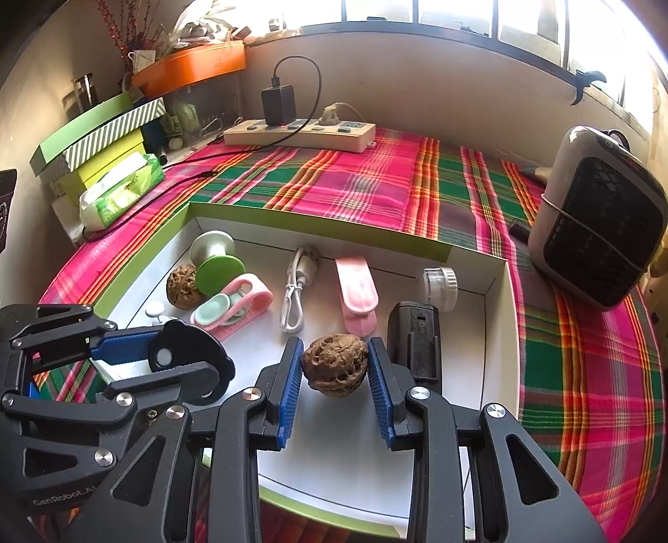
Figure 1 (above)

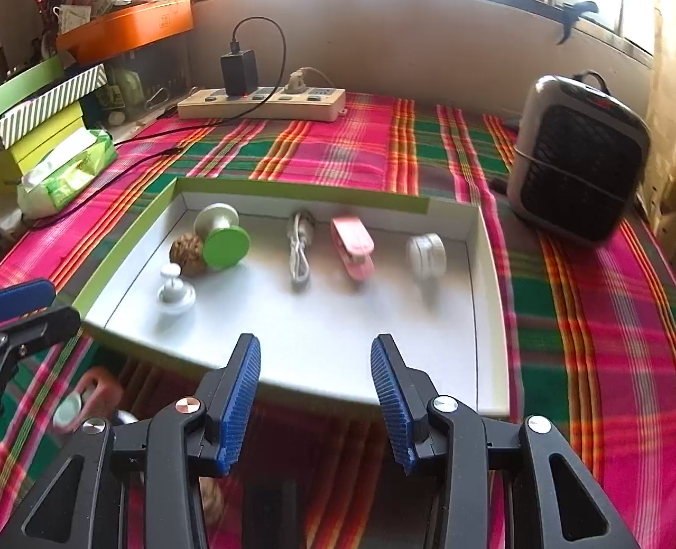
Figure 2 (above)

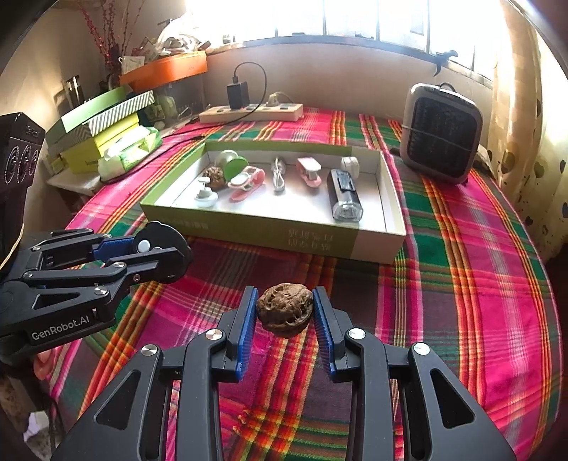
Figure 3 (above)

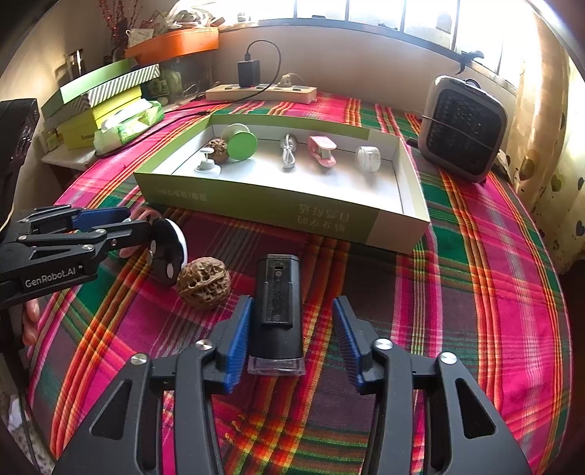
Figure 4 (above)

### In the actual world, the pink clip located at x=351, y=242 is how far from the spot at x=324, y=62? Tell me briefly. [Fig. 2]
About 44.5 cm.

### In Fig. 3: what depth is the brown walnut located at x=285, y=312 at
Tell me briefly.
Roughly 9.9 cm from the viewpoint.

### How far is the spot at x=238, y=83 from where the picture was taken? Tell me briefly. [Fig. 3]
41.0 cm, roughly.

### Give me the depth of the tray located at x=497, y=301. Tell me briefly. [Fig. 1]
Estimated at 13.0 cm.

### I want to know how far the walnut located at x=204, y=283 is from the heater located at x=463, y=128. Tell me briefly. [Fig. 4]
32.3 cm

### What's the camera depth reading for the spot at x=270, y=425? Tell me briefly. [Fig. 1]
Looks like 6.9 cm.

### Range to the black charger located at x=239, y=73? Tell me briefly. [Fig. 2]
Estimated at 38.1 cm.

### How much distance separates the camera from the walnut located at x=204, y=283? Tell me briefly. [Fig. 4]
11.0 cm, roughly.

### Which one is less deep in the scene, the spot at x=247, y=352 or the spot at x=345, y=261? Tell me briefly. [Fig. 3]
Should be the spot at x=247, y=352.

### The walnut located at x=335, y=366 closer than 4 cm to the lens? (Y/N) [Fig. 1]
N.

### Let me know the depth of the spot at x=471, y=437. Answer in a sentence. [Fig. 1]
Its depth is about 6.2 cm.

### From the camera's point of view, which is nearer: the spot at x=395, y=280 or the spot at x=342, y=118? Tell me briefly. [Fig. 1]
Going with the spot at x=395, y=280.

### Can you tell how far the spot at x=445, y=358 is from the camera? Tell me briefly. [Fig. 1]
Approximately 12.9 cm.

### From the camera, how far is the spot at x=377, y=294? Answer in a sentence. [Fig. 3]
The camera is 15.1 cm from the spot at x=377, y=294.

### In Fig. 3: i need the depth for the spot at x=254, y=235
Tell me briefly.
Around 17.8 cm.

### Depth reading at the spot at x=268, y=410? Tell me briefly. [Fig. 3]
About 10.1 cm.

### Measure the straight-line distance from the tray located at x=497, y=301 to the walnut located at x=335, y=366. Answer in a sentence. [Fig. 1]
I'd say 10.3 cm.

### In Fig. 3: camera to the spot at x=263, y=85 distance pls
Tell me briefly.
52.5 cm or so.

